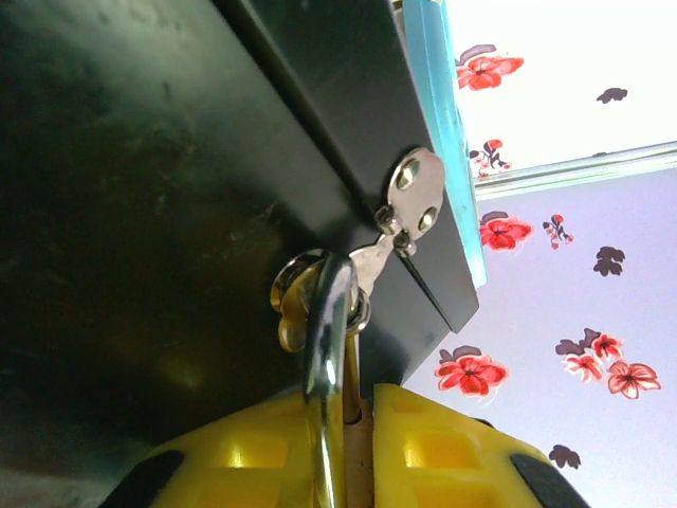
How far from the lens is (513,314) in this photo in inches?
29.20

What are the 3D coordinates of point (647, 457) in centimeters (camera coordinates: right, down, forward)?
(44.9, 29.6, 59.7)

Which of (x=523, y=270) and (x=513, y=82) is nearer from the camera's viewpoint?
(x=513, y=82)

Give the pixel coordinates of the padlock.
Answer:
[352, 451]

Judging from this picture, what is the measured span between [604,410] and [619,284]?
0.211 m

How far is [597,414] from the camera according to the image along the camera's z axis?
638 mm

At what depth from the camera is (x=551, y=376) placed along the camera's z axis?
26.82 inches

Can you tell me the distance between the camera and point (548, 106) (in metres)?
0.666

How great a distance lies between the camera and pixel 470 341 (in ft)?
2.461

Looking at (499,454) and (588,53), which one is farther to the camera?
(588,53)

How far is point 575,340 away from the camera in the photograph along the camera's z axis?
690 mm

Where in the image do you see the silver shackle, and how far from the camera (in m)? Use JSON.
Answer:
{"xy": [326, 316], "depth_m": 0.059}

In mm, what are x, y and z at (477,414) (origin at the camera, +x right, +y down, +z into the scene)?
(235, 271, 697)

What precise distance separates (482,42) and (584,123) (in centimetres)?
26.4

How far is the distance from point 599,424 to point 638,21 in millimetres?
572

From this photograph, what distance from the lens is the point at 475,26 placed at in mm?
544

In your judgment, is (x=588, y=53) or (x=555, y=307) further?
(x=555, y=307)

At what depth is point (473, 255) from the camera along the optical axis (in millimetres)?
359

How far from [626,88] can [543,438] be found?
55.8cm
